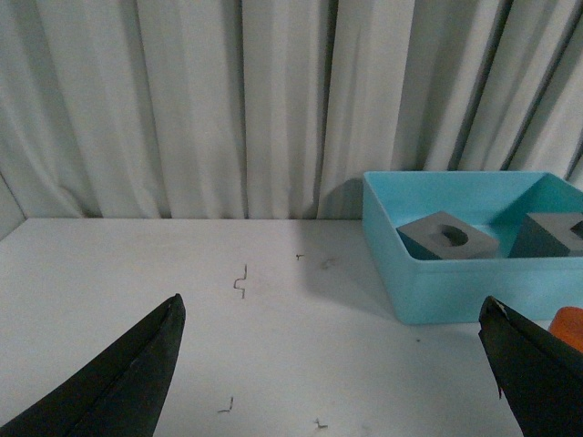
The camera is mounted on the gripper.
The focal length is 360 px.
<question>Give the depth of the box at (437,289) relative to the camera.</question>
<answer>Roughly 40.2 cm.</answer>
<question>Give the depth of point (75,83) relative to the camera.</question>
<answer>Roughly 49.0 cm.</answer>
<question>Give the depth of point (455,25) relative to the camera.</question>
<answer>Roughly 47.9 cm.</answer>
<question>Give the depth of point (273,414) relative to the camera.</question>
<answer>Roughly 34.1 cm.</answer>
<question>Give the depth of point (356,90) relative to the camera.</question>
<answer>Roughly 49.6 cm.</answer>
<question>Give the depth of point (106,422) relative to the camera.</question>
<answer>Roughly 6.6 cm.</answer>
